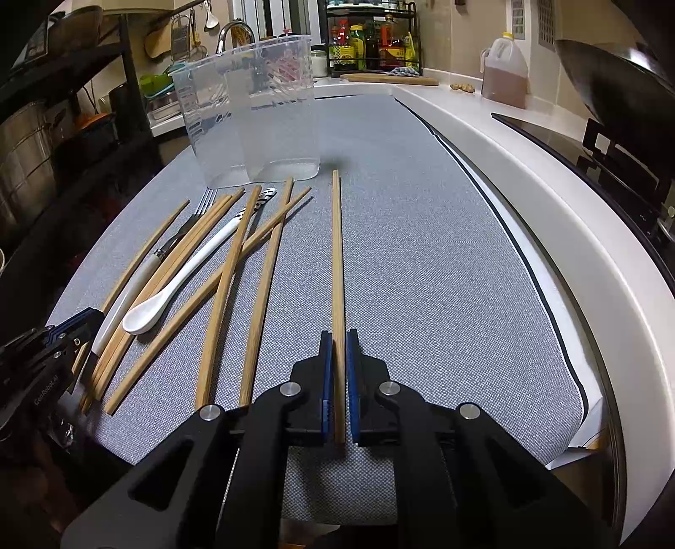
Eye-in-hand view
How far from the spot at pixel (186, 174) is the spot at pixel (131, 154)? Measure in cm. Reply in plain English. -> Roughly 56.5 centimeters in a straight line.
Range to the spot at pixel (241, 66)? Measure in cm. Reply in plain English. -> The camera is 16.9 centimeters from the spot at pixel (241, 66).
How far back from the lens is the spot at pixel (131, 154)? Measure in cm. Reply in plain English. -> Its depth is about 57.6 centimeters.
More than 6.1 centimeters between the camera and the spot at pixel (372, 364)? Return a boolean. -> True
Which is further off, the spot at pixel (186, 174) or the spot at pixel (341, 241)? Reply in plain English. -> The spot at pixel (186, 174) is further away.
